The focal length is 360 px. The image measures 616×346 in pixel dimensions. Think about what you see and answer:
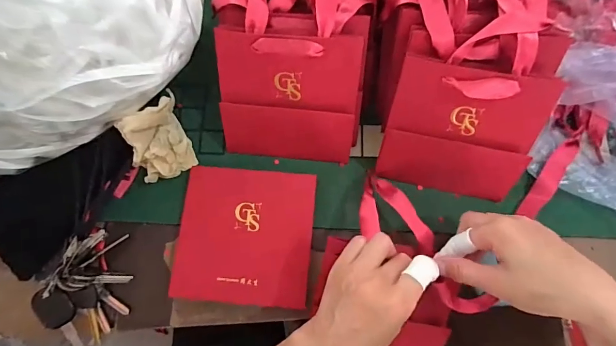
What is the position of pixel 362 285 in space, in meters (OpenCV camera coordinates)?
(0.041, 0.086, 0.275)

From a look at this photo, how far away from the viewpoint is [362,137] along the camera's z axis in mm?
424

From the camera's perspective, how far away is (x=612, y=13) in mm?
383

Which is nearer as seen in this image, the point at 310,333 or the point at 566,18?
the point at 310,333

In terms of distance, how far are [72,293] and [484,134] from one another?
45.1 centimetres

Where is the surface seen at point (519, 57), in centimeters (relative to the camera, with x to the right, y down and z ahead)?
(18.0, -9.8, 30.8)

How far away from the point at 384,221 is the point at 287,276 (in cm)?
11.8

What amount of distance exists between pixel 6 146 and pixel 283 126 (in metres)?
0.268

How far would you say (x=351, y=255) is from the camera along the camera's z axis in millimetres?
303

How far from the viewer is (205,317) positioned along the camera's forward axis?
0.378 m

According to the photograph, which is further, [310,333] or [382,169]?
[382,169]

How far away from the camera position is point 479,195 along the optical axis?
1.294ft

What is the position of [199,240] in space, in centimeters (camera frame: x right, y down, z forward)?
(-11.4, 7.2, 38.1)

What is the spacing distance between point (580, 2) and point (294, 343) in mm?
468

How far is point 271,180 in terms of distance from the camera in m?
0.397

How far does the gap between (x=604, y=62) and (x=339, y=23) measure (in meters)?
0.253

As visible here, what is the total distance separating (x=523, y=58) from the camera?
31.0cm

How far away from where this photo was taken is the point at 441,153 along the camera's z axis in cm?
37.7

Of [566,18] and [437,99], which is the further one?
[566,18]

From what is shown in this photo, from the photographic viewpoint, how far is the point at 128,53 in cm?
29.7

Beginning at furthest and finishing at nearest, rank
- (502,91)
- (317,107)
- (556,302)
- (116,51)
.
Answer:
(317,107), (502,91), (116,51), (556,302)

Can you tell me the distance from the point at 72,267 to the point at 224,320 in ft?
0.542

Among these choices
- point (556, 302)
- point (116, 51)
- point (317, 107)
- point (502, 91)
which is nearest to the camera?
point (556, 302)
